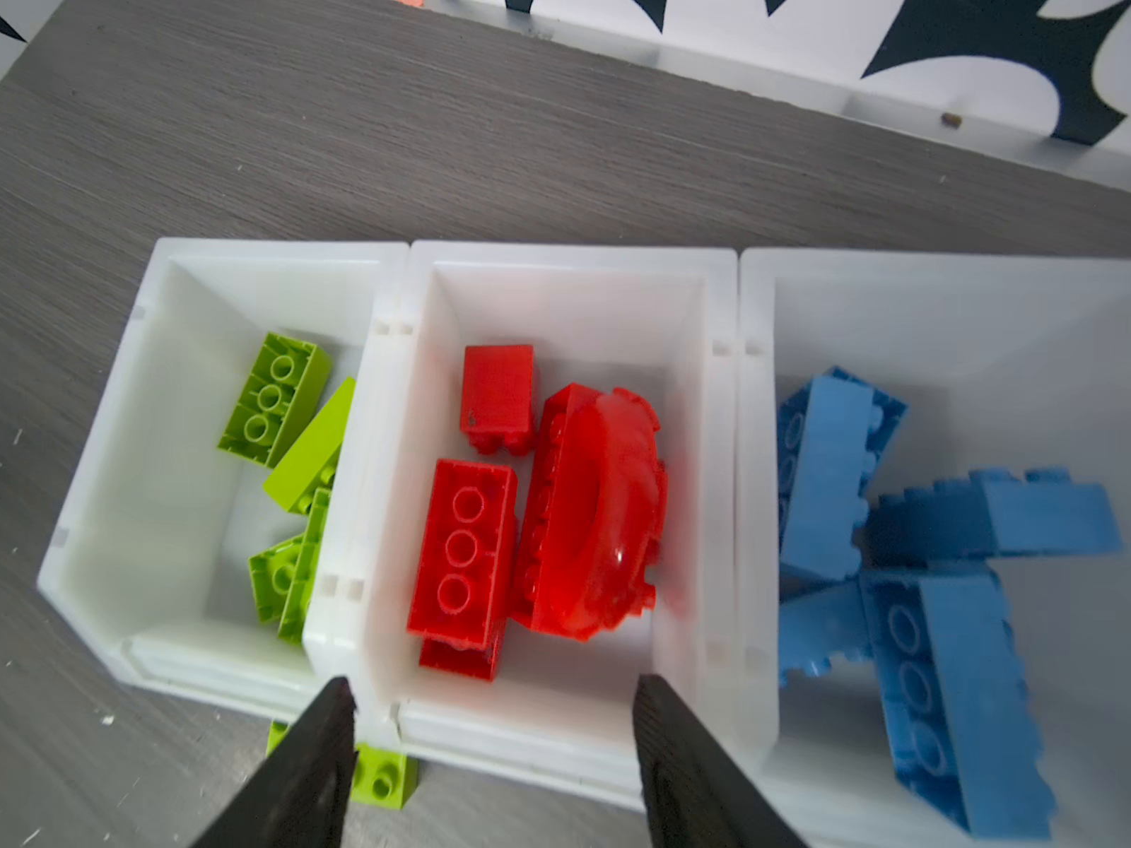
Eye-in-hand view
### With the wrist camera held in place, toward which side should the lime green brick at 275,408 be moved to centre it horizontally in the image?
right

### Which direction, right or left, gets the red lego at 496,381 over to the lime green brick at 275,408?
left

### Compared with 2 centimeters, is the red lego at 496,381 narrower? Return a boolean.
false

